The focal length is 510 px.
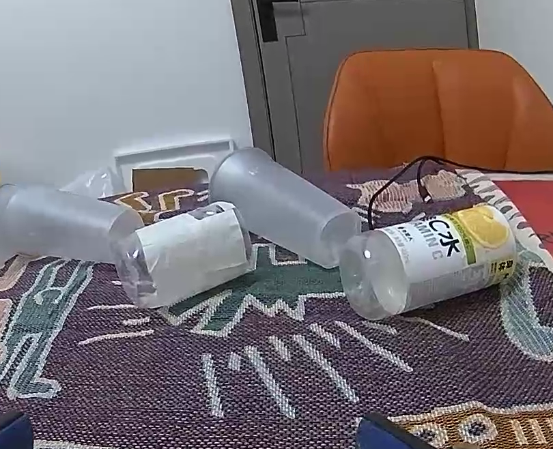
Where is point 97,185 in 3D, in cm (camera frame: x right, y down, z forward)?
(-61.1, -14.4, 169.1)

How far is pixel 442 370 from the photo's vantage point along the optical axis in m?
0.283

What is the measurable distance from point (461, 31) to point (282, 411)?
67.95 inches

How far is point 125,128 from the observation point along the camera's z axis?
178.1cm

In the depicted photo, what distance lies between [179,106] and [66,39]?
490 mm

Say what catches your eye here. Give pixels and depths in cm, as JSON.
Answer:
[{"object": "orange chair", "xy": [448, 109], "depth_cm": 87.8}]

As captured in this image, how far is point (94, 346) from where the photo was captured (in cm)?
34.3

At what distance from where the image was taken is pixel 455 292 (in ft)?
1.108

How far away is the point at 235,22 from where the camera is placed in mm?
1637

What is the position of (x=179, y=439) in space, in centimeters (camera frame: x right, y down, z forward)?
(-5.1, 11.6, 25.4)

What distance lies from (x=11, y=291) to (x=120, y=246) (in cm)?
14.6

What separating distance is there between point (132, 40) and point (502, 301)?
163.0 cm

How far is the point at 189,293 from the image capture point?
1.256 feet

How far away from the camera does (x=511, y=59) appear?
86.0 cm

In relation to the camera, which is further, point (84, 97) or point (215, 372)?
point (84, 97)

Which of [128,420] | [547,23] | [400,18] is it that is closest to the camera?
[128,420]

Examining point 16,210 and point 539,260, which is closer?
point 539,260

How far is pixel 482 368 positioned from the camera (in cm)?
28.4
